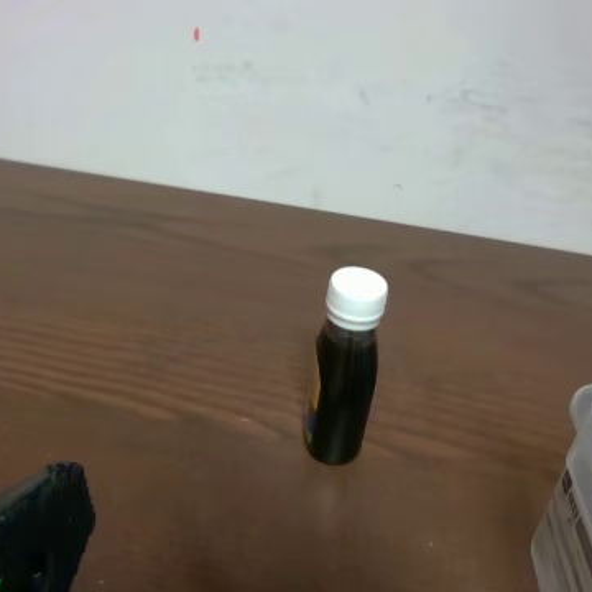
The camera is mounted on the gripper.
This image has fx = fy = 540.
To fit around the white cap, the fingers should spread 0.028 m.
To grasp the dark bottle, the gripper must open about 0.031 m.
The white cap lies at roughly 0.262 m from the camera.
